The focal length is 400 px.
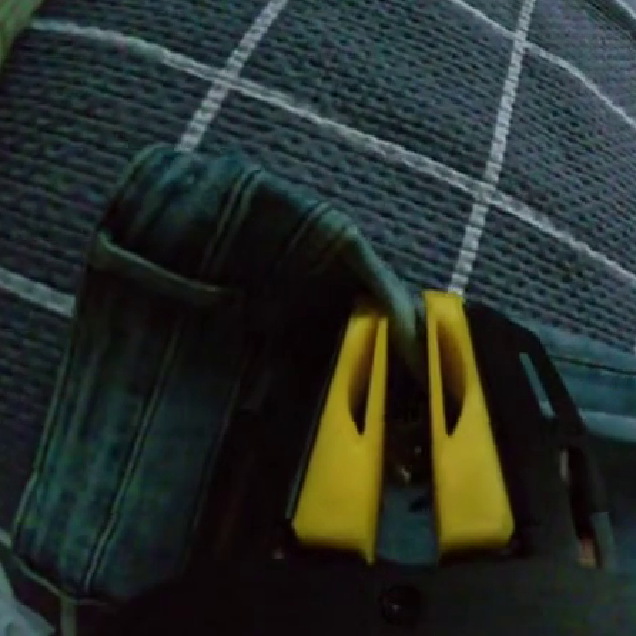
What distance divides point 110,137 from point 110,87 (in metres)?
0.036

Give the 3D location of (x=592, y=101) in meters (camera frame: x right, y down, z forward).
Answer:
(0.238, -0.197, 0.270)

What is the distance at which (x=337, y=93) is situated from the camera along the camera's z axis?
23.9 cm

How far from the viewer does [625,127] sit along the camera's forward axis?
0.905ft

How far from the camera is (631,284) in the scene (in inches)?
10.53

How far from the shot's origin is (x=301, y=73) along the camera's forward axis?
0.237m

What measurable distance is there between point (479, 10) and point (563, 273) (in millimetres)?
235

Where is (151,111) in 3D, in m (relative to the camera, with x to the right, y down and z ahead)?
(-0.108, -0.122, 0.222)

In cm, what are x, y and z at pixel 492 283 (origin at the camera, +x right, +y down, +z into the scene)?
(11.5, -2.3, 24.8)

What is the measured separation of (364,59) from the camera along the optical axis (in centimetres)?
24.2

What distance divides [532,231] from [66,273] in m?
0.303

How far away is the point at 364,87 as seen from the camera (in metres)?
0.241

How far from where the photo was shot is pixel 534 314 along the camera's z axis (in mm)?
254

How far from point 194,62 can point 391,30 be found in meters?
0.143

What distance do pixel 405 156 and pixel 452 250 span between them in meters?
0.069

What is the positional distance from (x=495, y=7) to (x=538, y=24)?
4.7 cm

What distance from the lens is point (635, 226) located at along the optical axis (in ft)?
0.884

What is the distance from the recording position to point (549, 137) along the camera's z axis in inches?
10.25
